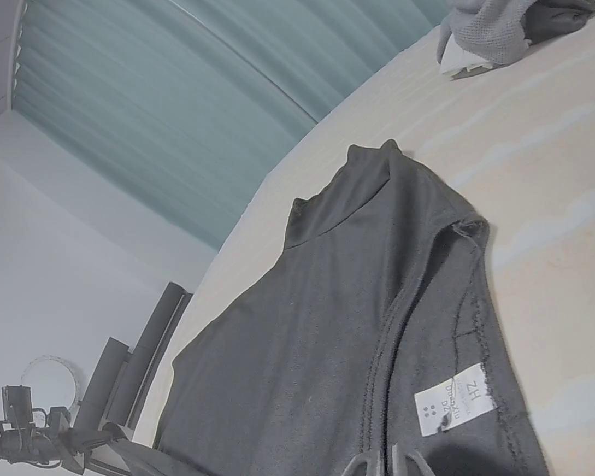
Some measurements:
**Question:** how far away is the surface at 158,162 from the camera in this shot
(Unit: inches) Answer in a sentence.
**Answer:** The surface at 158,162 has a depth from the camera of 85.4 inches.

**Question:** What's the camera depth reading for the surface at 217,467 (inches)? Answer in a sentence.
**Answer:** The distance between the lens and the surface at 217,467 is 7.3 inches.

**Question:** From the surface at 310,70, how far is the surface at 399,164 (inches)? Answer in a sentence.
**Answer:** Measured point to point, the surface at 310,70 and the surface at 399,164 are 57.3 inches apart.

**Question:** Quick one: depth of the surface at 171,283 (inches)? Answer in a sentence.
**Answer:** The distance between the lens and the surface at 171,283 is 94.8 inches.

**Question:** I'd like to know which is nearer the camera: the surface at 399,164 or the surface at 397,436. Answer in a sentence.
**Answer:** Comparing how far the surface at 399,164 and the surface at 397,436 are from the camera, the nearer is the surface at 397,436.

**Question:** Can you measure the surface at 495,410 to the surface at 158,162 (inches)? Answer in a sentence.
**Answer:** In the real scene, the surface at 495,410 and the surface at 158,162 are separated by 97.4 inches, point to point.

